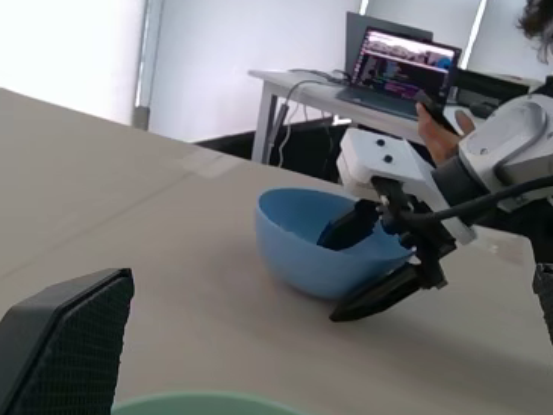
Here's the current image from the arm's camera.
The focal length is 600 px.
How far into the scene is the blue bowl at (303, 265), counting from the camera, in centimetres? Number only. 42.7
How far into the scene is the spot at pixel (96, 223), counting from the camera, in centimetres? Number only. 49.5
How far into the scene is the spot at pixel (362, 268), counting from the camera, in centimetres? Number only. 42.0
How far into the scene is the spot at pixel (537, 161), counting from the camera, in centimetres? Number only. 35.5
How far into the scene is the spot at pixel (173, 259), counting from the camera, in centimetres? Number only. 45.8
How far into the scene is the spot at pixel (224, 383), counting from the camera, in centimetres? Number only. 32.3
